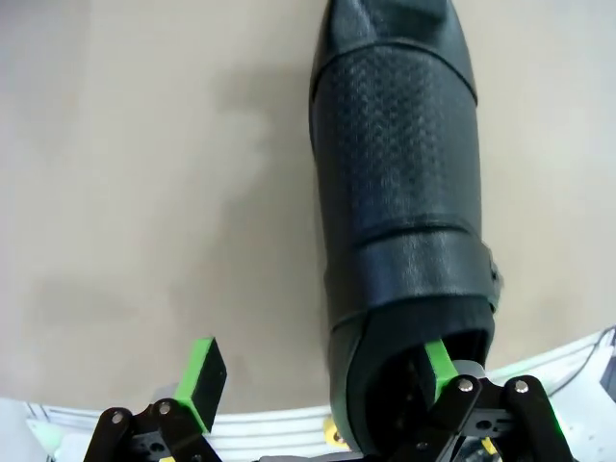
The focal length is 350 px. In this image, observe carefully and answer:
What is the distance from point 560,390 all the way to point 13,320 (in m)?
0.733

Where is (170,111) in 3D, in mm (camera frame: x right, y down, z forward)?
(-72, -65, 163)

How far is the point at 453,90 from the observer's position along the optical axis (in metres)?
0.139

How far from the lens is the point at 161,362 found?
8.26 inches

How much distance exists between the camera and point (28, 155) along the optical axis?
155 millimetres

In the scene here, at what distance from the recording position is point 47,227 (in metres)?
0.171

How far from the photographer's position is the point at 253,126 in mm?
171

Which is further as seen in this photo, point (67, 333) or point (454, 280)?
point (67, 333)

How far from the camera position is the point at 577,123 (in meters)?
0.193

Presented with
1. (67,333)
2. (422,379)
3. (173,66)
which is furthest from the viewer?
(67,333)

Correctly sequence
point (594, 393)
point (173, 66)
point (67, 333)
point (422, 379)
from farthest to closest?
point (594, 393) → point (67, 333) → point (173, 66) → point (422, 379)

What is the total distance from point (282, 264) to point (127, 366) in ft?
0.437

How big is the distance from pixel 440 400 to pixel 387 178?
8.1cm

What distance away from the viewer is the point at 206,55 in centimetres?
15.6

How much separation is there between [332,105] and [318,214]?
0.218ft

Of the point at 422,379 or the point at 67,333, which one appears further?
the point at 67,333

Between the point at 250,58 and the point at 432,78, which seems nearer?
the point at 432,78

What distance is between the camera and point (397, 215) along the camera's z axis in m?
0.126

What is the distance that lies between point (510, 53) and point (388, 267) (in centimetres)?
16.7

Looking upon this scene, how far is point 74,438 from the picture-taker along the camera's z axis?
0.372m

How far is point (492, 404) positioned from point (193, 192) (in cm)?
16.6

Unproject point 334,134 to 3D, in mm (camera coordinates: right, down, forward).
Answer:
(10, -43, 141)

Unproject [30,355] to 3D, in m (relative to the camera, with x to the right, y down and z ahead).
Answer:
(-0.216, 0.092, 0.196)
